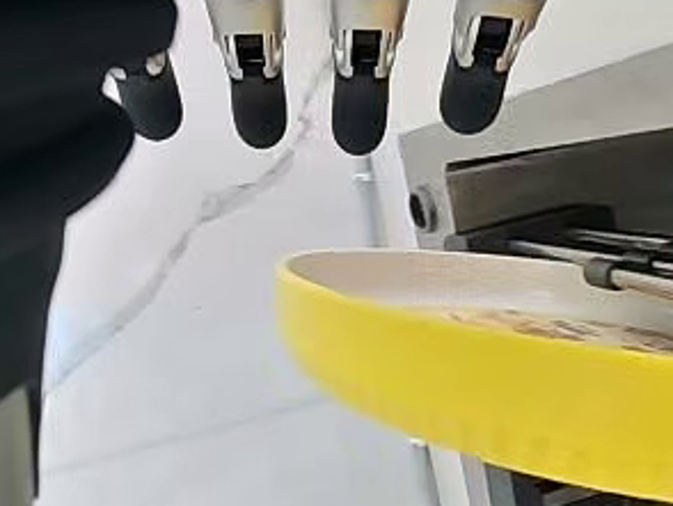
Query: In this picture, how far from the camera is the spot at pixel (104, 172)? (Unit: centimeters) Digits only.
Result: 6.3
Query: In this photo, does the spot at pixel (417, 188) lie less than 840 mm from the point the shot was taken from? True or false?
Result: true
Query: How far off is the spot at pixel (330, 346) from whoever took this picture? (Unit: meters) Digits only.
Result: 0.193
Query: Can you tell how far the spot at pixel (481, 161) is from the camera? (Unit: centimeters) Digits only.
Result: 35.4
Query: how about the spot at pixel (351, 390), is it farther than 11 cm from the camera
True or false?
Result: true
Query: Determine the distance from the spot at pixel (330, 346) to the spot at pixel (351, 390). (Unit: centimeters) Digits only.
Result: 1.3
